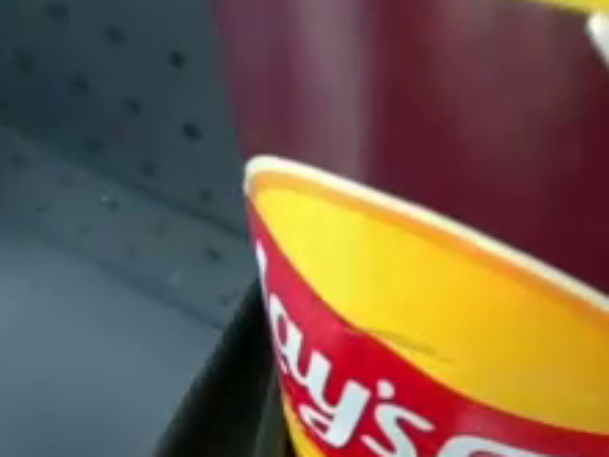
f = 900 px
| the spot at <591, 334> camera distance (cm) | 5.8 |
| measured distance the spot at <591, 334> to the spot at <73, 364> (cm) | 33.4 |
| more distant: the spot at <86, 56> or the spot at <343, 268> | spot at <86, 56> |
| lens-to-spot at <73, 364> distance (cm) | 37.0 |
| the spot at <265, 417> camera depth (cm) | 9.7 |
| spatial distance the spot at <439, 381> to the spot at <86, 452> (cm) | 29.3 |
